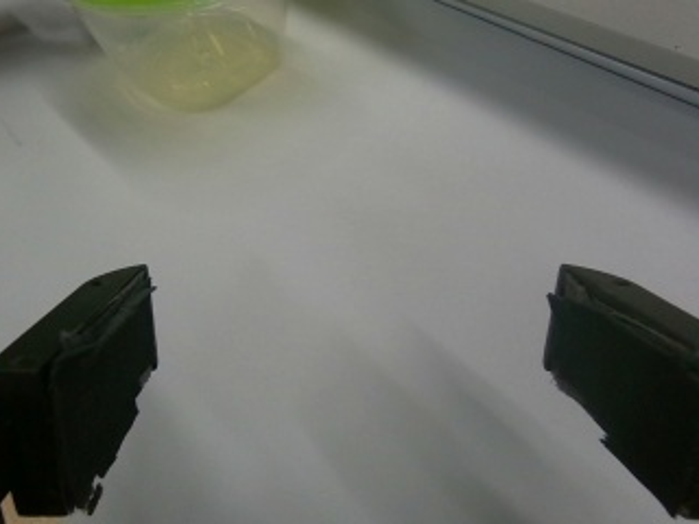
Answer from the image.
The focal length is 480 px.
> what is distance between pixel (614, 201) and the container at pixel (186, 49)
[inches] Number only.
8.0
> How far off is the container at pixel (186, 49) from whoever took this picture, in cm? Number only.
23.2
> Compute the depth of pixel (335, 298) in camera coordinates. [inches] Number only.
6.0
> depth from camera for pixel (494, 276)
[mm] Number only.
153
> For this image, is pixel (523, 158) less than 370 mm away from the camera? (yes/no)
yes
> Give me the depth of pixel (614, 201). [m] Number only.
0.164
